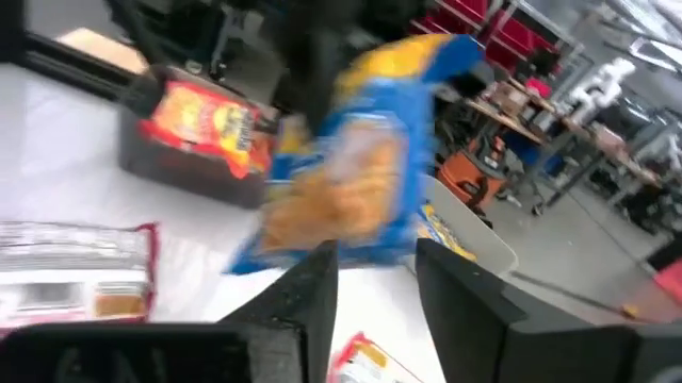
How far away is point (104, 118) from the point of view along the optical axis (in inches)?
16.82

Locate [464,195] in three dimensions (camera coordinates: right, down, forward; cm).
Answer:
(91.5, 1.3, 258.7)

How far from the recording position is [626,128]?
394.7 cm

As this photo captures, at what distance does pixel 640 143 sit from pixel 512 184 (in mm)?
1929

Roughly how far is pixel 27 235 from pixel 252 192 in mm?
201

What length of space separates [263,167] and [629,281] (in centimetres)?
438.5

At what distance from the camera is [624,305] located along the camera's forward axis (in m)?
2.956

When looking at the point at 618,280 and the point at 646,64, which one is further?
the point at 646,64

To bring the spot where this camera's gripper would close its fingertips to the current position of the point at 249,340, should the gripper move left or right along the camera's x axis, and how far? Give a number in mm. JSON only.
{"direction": "left", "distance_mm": 20}

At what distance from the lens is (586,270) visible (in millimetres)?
3127

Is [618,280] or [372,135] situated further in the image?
[618,280]

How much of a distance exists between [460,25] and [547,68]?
1.139 metres

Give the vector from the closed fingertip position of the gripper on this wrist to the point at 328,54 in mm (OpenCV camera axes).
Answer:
(-17, -87, 60)

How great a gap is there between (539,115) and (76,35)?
3715 mm

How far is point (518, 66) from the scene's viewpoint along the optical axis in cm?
398.9

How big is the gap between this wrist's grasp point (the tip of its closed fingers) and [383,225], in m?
0.022

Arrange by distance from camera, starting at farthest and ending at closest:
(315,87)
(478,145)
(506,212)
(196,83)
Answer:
(506,212)
(478,145)
(196,83)
(315,87)

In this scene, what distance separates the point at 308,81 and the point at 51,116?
38.1cm

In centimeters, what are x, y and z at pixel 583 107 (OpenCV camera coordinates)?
(210.9, -75.0, 298.1)

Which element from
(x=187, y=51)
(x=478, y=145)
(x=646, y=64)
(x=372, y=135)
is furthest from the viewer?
(x=646, y=64)

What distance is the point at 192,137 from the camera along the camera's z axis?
1.189ft

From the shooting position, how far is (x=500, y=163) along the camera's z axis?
2703 mm

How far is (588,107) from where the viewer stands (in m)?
2.950

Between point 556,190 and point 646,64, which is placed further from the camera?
point 646,64

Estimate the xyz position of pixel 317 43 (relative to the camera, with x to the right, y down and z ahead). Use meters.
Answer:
(-0.013, -0.075, 0.171)

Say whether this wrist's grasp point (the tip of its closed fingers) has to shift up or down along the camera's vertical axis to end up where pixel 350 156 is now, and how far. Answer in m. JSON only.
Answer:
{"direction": "up", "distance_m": 0.033}

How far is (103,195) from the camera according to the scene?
1.133ft
